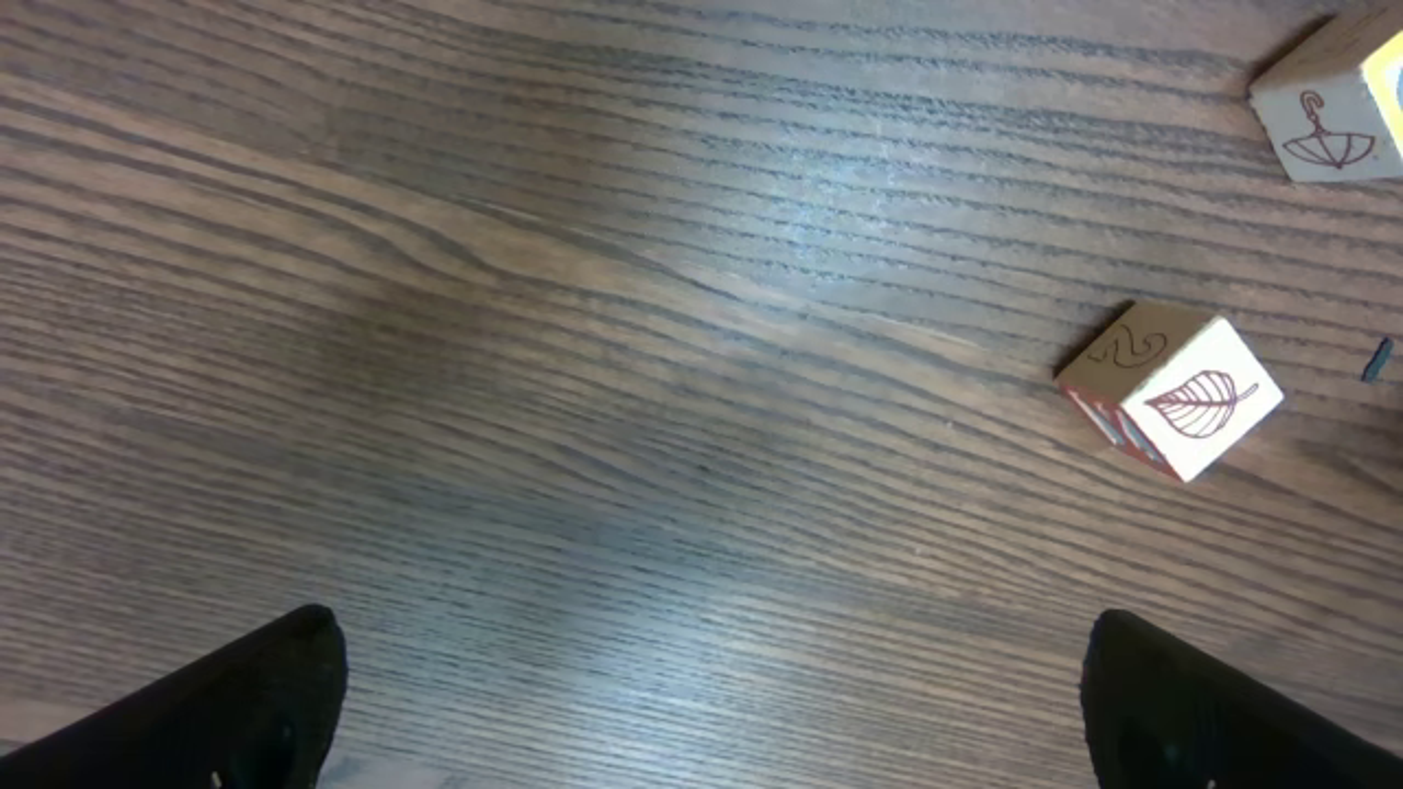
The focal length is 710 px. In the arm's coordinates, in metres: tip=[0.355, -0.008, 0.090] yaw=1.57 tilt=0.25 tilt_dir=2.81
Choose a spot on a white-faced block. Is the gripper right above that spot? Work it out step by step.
White-faced block: pixel (1171, 386)
Going straight down, the gripper lands at: (671, 442)
Offset right in the picture ≈ 0.116 m
Offset up in the picture ≈ 0.021 m
Picture right, in the arm's axes = (cos(yaw), sin(yaw)) = (cos(1.57), sin(1.57)) = (0.001, 1.000)
Picture up, in the arm's axes = (-sin(yaw), cos(yaw)) = (-1.000, 0.001)
Move = offset right × picture right + offset up × picture up = 0.116 × (0.001, 1.000) + 0.021 × (-1.000, 0.001) = (-0.021, 0.116) m
New position = tip + move = (0.355, -0.008) + (-0.021, 0.116) = (0.334, 0.108) m
Length of the move = √((-0.021)² + 0.116²) = 0.118 m
Lined up (within 0.02 m)? 0.118 ≥ 0.02, so no
